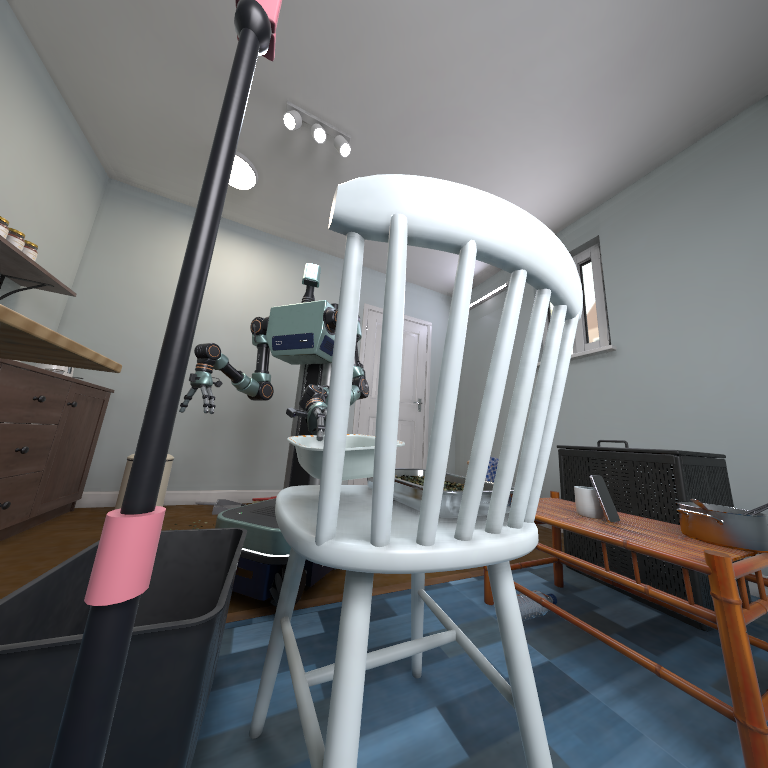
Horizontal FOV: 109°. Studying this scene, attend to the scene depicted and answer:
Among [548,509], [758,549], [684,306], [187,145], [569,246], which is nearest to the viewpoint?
[758,549]

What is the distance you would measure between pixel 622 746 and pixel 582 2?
2.511 metres

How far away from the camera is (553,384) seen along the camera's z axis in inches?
18.27

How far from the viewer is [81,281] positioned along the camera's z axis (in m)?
2.001

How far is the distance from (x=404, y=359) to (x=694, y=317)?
2.201m

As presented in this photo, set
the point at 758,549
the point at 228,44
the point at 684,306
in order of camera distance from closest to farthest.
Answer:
1. the point at 758,549
2. the point at 228,44
3. the point at 684,306

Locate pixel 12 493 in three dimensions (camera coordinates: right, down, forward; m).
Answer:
(-1.700, 0.501, 1.232)

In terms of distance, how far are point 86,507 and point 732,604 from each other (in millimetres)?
3006

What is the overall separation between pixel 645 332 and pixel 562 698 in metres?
1.991

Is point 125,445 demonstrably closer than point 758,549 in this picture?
No

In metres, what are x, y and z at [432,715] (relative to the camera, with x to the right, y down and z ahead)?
(0.106, 0.722, 0.586)

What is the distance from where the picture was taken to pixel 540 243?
36.0 cm

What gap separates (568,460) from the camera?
146.0cm

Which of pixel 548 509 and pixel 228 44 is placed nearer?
pixel 548 509

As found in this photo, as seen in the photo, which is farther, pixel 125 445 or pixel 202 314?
pixel 202 314

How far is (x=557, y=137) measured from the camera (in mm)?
1682

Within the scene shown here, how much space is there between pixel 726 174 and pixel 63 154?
399.5cm

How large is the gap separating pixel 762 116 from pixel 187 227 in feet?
12.613

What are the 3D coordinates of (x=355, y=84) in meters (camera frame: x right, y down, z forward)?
(-0.158, -1.665, 1.497)

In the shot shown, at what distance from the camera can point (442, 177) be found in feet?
6.508

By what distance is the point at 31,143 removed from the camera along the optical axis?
1509mm

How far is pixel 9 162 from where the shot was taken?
1.410m

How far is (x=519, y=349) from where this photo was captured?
8.511 ft
